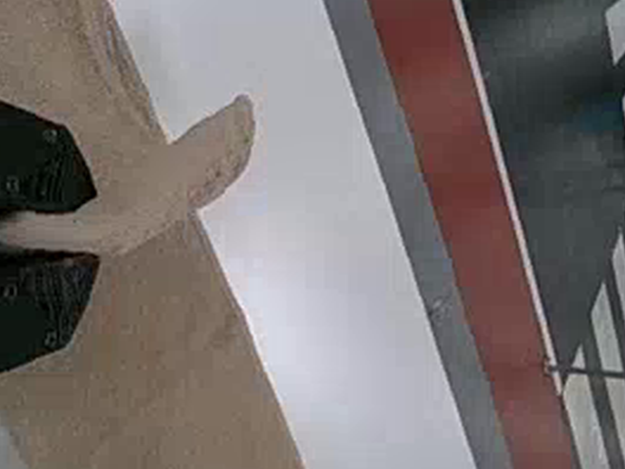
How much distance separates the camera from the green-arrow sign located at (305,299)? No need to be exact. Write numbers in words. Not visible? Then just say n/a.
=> n/a
How far into the scene is point (574,245), counting from the camera? No need to be exact. Write numbers in words.
=> four hundred three centimetres
Find the towel and give the pixel. Not visible? Then just say n/a.
=> (162,392)
